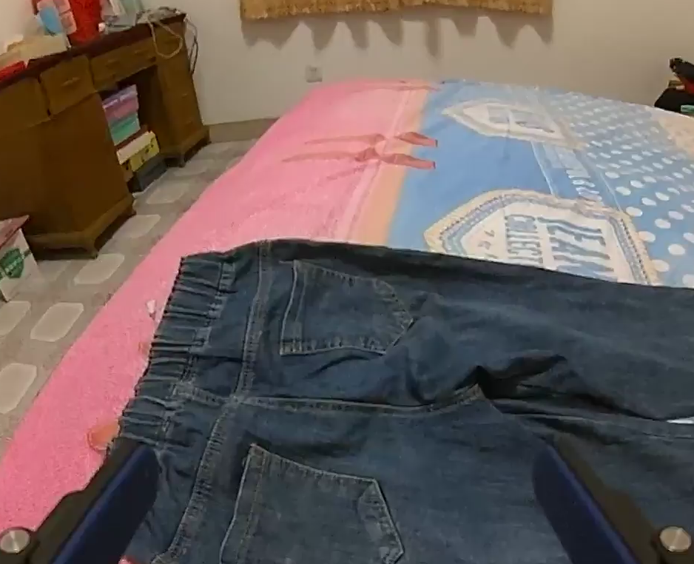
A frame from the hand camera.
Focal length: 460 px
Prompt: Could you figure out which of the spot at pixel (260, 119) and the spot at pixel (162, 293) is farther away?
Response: the spot at pixel (260, 119)

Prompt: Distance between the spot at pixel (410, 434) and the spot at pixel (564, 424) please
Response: 13.8 centimeters

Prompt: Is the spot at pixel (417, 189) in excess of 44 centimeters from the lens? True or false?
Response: true

